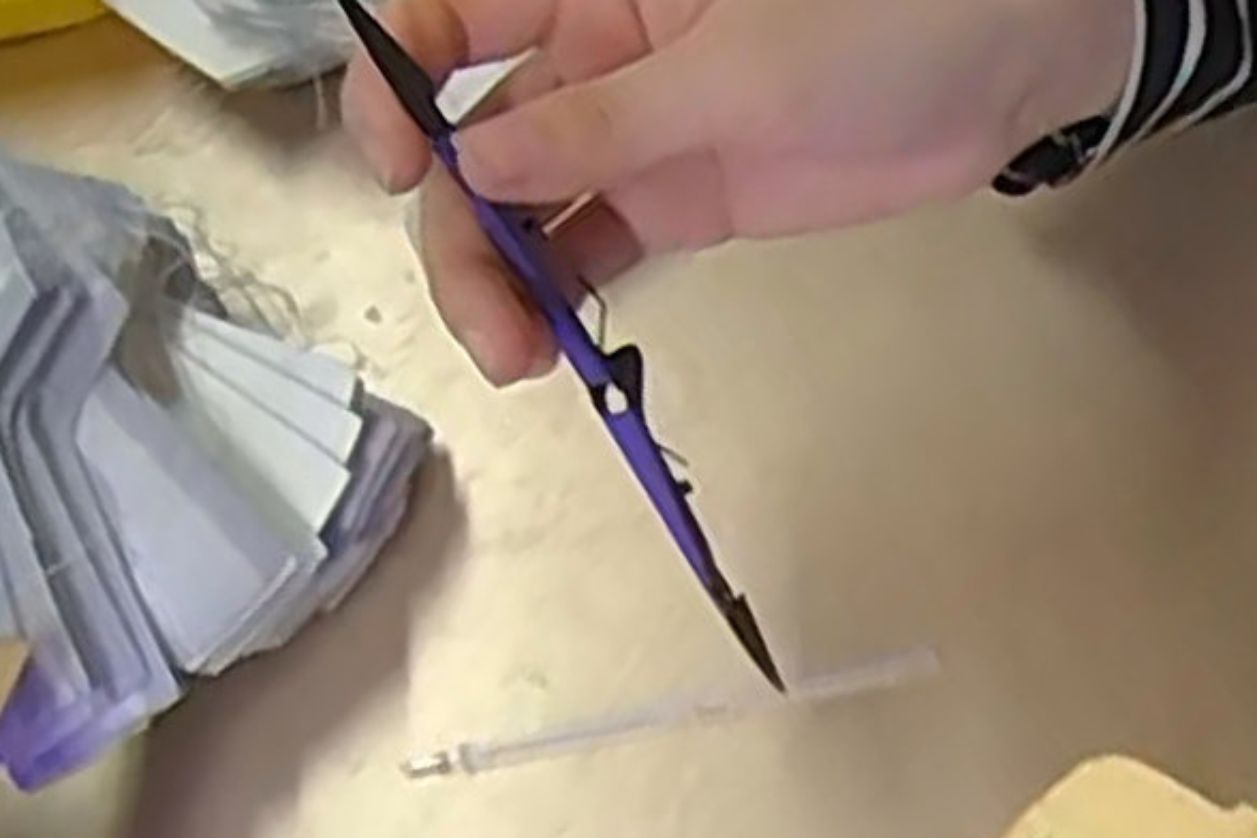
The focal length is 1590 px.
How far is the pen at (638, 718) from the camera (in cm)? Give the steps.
Opposite edges: (402, 772), (939, 664)
Physical size across the view ≈ 13.0 cm
Size in pixels = √((939 − 402)² + (772 − 664)²) = 548 px
Distance = focal length × physical size ÷ size in pixels = 1590 × 13.0 ÷ 548 = 37.7 cm
